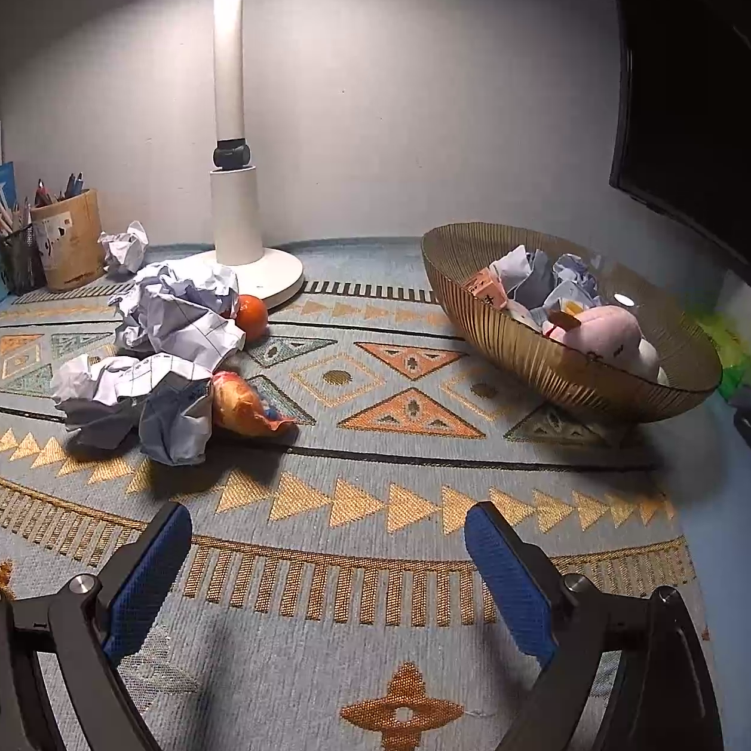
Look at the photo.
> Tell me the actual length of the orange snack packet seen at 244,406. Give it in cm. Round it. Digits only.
4
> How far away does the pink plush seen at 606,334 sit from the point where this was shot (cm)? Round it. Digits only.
13
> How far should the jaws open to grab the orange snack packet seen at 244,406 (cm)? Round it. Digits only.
2
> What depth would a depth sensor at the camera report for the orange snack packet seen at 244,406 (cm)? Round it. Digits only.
16
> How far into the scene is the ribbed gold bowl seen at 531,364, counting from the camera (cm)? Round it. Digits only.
17
